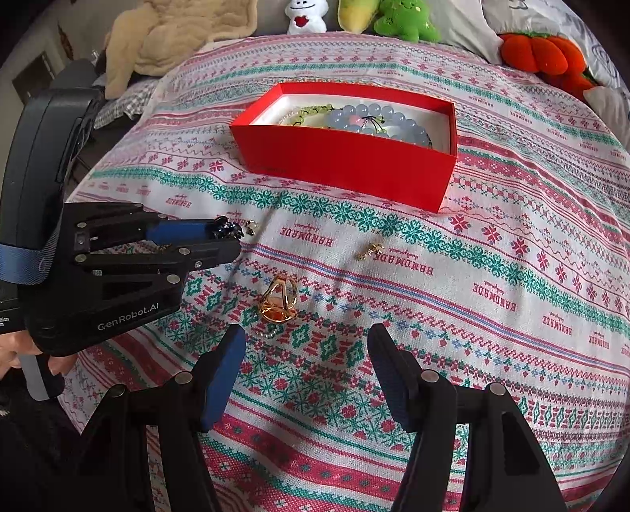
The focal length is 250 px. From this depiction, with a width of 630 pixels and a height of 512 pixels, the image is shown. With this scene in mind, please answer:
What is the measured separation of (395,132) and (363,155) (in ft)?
0.162

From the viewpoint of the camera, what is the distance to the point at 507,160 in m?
0.194

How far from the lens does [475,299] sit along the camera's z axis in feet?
0.459

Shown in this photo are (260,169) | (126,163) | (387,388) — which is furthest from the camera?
(126,163)

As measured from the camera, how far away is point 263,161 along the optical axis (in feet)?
0.710

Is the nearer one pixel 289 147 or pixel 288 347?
pixel 288 347

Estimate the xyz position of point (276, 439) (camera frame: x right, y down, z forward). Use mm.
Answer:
(-22, 105, 111)

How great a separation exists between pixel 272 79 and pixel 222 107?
0.305ft

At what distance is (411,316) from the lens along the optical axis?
0.144 m

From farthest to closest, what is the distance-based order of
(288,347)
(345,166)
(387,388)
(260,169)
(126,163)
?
1. (126,163)
2. (260,169)
3. (345,166)
4. (288,347)
5. (387,388)

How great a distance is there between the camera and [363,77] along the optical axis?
29.4 cm

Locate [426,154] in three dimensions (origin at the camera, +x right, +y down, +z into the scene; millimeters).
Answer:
(75, -68, 143)

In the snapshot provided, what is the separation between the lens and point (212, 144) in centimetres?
25.2

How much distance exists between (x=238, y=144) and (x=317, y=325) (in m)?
0.176

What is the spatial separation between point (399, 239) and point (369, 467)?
151mm

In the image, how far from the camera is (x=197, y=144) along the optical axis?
25.7 cm

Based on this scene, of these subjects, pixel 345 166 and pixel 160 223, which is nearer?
pixel 160 223

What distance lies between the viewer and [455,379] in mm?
116

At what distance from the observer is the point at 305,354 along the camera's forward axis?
0.142m

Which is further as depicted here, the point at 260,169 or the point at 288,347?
the point at 260,169

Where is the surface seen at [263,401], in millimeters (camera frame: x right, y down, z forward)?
(-31, 86, 125)

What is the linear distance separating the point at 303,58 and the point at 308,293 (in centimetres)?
45.5

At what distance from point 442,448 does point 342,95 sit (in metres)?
0.278
